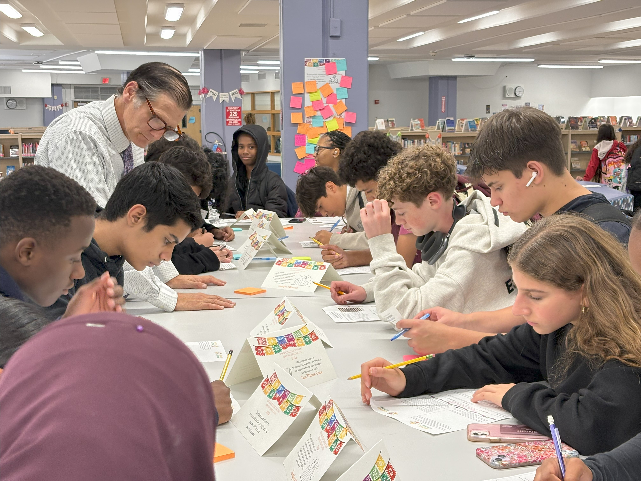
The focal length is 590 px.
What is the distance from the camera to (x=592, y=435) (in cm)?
112

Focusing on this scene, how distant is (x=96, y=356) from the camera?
367 millimetres

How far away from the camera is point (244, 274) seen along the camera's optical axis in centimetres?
296

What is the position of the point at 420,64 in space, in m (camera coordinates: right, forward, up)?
(2.81, 16.53, 4.94)

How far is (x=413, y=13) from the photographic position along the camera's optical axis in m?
8.29

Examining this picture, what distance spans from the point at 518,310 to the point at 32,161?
1022 centimetres

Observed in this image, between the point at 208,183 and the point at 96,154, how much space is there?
80 cm

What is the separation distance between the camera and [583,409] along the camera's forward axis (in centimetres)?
112

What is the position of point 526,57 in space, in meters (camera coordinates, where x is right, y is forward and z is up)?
(5.21, 14.86, 4.62)

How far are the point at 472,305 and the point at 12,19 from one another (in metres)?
9.19

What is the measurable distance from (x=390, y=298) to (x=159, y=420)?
5.31 feet

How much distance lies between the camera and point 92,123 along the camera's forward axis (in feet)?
7.97

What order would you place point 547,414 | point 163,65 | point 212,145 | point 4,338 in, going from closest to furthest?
point 4,338 < point 547,414 < point 163,65 < point 212,145

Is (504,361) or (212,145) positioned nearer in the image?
(504,361)

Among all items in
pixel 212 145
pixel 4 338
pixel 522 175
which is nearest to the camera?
pixel 4 338

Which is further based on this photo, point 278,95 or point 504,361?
point 278,95

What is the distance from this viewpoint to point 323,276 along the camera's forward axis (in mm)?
2680

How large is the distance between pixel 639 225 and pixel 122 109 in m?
2.04

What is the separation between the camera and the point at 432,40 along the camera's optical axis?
1116 cm

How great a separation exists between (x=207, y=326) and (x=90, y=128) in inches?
38.9

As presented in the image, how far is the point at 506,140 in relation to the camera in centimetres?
178

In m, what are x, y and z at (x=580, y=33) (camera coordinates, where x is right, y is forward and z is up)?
(4.73, 10.73, 3.76)
